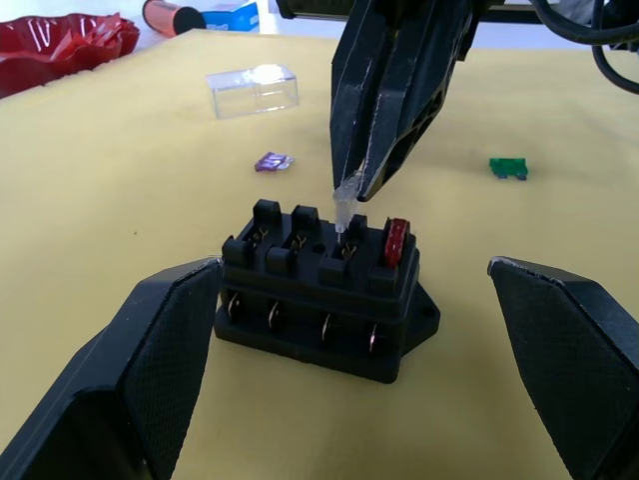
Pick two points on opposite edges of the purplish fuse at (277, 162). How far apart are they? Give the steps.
Physical size ≈ 2.2 cm
Edge pixels: (257, 162), (293, 162)
Apparent size = 293 − 257 = 36 px
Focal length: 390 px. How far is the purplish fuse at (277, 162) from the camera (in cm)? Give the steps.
Distance = focal length × physical size / apparent size = 390 × 2.2 / 36 = 23.8 cm
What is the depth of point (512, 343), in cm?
9.1
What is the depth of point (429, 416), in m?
0.112
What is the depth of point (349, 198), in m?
0.118
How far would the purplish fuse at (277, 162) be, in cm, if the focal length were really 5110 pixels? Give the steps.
Distance = focal length × physical size / apparent size = 5110 × 2.2 / 36 = 312.3 cm
